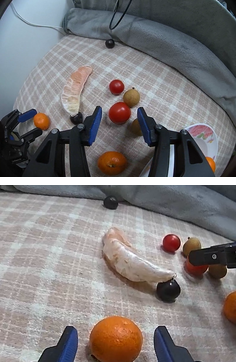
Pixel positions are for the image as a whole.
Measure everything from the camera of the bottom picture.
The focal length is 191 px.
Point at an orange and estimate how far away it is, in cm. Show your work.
Location: (116, 341)
Edge pixels: (90, 332), (141, 350)
Size in pixels = sqrt((141 - 90)^2 + (350 - 332)^2) = 54 px
Actual size: about 3.5 cm
Distance from the camera = focal length * actual size / size in pixels = 191 * 3.5 / 54 = 12.4 cm
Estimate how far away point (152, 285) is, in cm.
19.8
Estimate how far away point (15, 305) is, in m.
0.139
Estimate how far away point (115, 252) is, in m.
0.191
